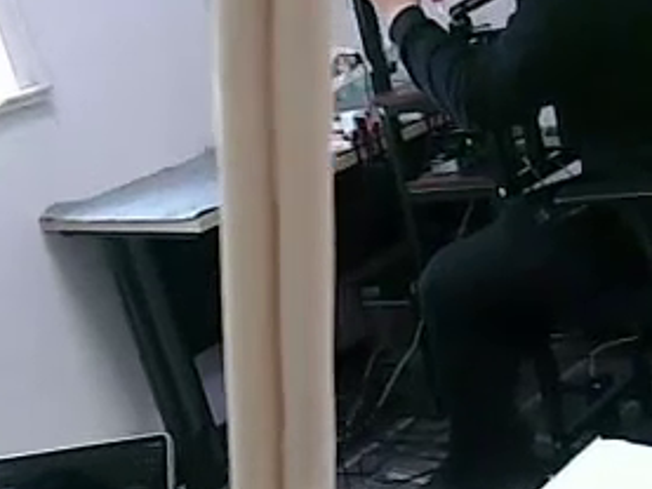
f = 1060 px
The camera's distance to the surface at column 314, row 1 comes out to 0.1 m.
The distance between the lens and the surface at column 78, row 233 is 2.2 m.
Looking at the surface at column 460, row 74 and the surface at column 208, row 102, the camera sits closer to the surface at column 460, row 74.
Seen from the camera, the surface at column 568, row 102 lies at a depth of 1.7 m.
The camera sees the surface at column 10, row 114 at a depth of 2.2 m.
